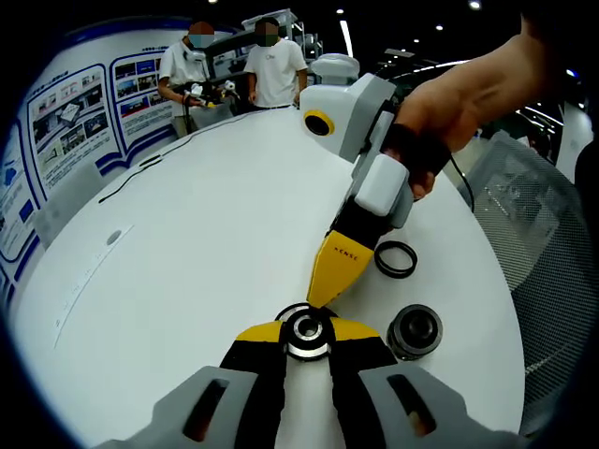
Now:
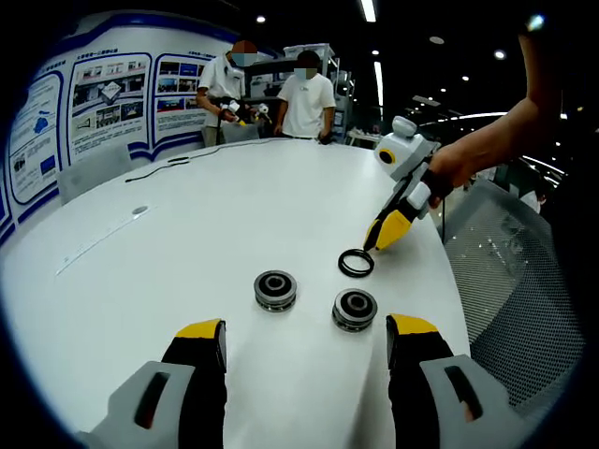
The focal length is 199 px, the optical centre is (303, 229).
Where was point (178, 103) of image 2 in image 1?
[142, 102]
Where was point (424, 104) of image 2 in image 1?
[397, 56]
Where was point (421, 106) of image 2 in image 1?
[394, 58]
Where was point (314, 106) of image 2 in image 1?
[284, 71]
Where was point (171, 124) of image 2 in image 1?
[139, 125]
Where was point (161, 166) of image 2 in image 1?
[132, 173]
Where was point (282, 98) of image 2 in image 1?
[249, 71]
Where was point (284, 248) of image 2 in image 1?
[299, 257]
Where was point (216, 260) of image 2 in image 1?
[215, 296]
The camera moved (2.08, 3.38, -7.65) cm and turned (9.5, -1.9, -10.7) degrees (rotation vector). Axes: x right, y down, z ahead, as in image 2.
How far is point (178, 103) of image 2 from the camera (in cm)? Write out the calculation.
Match in image 1: (142, 102)
Lens distortion: too large to triangulate
Depth ≈ 156.4 cm
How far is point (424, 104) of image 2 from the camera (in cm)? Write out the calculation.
Match in image 1: (397, 56)
Lens distortion: too large to triangulate
Depth ≈ 387.6 cm
